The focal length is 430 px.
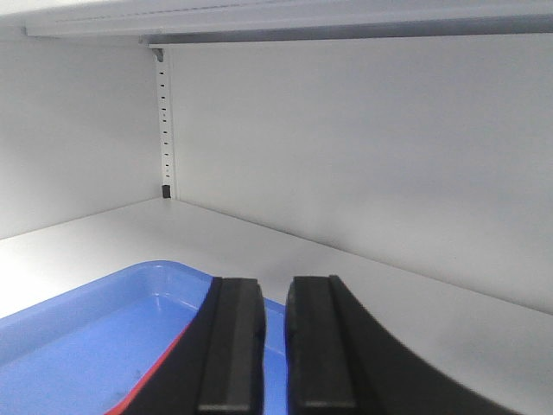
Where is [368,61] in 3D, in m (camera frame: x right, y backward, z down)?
(0.107, -0.499, -0.154)

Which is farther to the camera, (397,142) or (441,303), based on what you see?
(397,142)

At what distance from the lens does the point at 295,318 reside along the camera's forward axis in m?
0.100

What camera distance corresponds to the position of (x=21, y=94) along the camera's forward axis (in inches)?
22.34

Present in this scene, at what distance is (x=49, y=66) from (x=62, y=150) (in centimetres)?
11.8

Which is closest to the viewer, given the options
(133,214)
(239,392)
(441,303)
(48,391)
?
(239,392)

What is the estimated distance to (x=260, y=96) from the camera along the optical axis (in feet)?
1.995

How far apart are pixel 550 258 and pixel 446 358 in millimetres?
159

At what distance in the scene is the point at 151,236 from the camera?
606 mm

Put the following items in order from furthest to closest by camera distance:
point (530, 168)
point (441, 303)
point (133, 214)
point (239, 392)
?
point (133, 214) → point (441, 303) → point (530, 168) → point (239, 392)

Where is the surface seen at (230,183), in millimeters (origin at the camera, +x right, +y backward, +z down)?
(-73, -682, -16)

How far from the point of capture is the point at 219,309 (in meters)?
0.103

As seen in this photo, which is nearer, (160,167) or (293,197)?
(293,197)

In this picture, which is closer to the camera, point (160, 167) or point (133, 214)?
point (133, 214)

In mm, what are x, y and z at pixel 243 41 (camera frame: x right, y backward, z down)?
(-47, -609, -216)

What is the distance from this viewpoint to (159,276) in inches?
17.47

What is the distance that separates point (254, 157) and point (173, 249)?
18.0 centimetres

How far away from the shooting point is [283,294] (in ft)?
1.508

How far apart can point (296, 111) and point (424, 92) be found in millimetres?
172

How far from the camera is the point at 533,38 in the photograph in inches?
15.54

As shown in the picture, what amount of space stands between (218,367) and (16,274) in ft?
1.654

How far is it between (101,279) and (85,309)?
0.106ft

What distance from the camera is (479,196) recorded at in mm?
454
